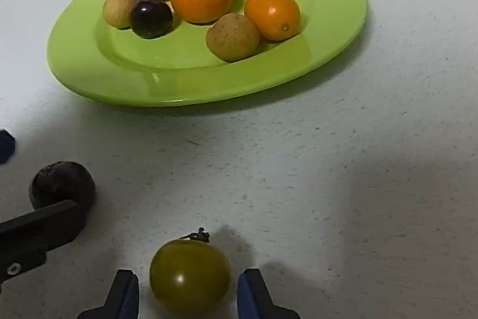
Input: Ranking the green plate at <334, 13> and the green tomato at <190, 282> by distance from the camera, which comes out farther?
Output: The green plate.
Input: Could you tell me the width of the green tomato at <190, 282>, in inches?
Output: Approx. 1.1 inches.
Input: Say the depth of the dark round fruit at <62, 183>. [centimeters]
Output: Approx. 14.6 centimeters.
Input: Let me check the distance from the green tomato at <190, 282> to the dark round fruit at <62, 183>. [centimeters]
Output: Approx. 7.1 centimeters.
